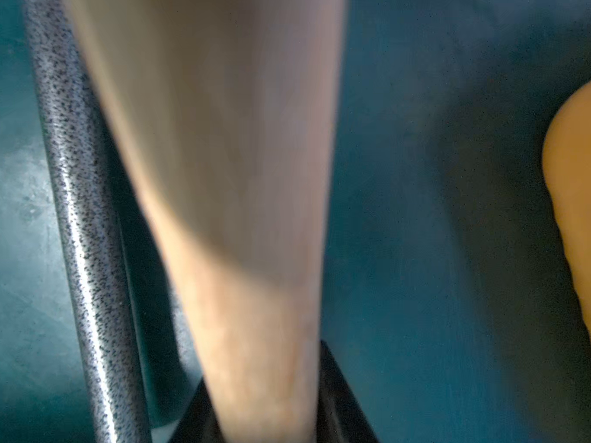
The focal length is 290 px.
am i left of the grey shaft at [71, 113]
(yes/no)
No
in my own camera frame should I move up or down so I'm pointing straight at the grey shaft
up
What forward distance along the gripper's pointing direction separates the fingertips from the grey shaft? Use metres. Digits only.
0.057
